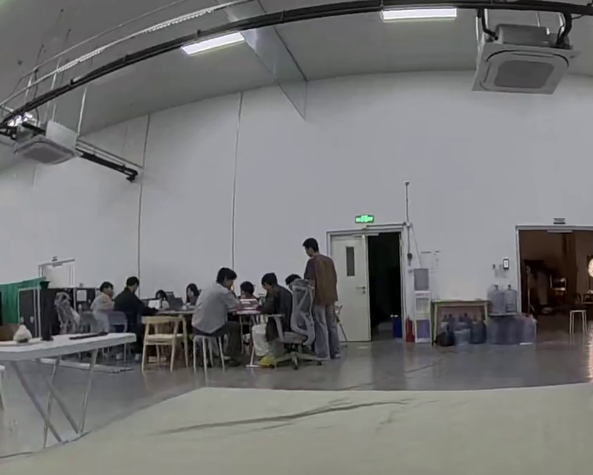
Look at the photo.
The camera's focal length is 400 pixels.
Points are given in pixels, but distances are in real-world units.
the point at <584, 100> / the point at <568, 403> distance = 7.88 m
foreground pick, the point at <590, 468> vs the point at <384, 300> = the point at <590, 468>
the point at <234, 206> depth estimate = 8.27 m
